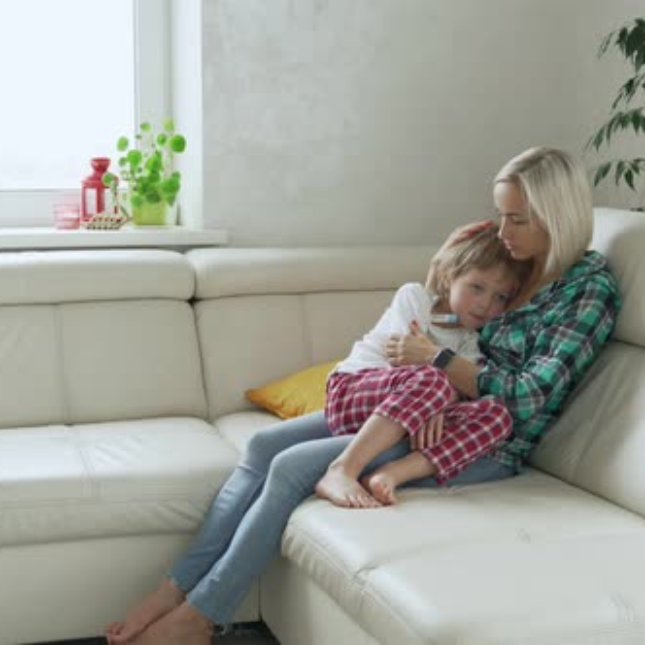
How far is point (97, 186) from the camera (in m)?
3.969
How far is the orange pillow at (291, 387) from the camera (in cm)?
340.4
